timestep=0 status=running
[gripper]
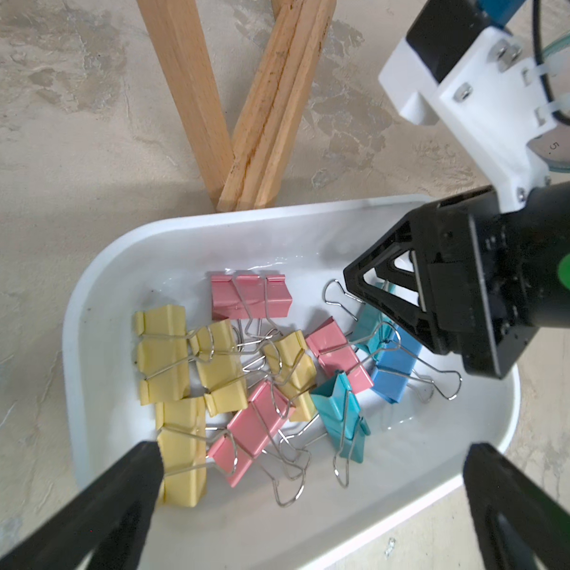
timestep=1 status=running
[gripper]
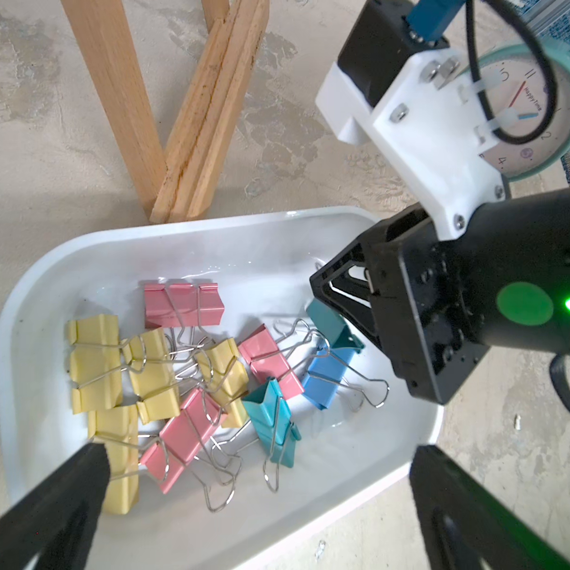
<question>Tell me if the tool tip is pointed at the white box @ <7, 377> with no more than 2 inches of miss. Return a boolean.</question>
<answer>false</answer>
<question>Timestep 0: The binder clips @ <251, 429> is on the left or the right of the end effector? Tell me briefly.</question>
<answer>The binder clips @ <251, 429>? left.</answer>
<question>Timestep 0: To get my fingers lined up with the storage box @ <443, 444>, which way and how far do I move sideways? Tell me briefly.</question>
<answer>3.3 inches right or so.</answer>
